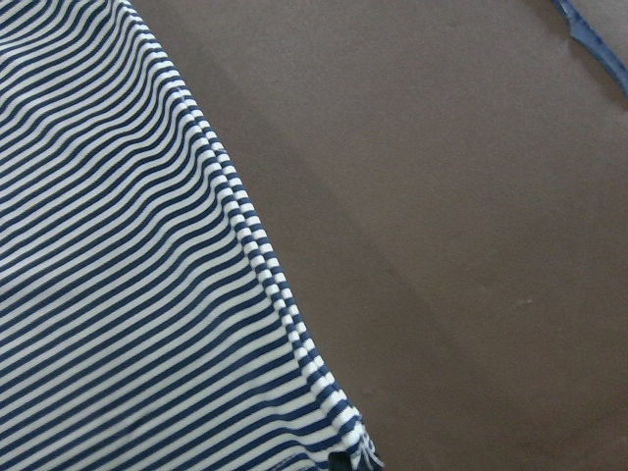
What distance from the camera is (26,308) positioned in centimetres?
19.7

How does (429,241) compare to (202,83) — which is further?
(202,83)

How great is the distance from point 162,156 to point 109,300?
66 millimetres

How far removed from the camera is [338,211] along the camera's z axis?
0.662ft

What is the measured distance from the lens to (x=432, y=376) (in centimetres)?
18.5

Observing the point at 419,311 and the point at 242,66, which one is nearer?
the point at 419,311

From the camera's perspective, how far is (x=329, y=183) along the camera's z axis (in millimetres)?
204

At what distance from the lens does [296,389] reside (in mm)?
172

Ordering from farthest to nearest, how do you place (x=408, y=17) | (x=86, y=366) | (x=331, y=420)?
(x=408, y=17) → (x=86, y=366) → (x=331, y=420)

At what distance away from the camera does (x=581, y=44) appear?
202 millimetres

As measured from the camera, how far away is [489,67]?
20.5 cm

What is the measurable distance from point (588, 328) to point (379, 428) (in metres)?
0.093

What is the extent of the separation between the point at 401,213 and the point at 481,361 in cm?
6.9

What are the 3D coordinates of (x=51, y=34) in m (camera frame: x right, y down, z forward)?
(-0.130, -0.098, 0.222)

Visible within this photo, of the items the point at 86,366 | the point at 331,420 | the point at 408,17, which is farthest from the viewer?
the point at 408,17

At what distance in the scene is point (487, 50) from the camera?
8.14 inches

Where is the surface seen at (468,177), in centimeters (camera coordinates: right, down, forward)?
(6.7, -2.5, 19.8)

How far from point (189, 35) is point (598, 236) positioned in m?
0.209

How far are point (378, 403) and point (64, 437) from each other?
0.419 feet

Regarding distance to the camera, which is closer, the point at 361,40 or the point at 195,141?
the point at 195,141

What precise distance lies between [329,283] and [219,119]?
0.094 m

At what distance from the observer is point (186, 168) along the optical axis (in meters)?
0.196

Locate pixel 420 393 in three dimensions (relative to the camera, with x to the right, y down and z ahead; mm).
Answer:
(43, 65, 185)
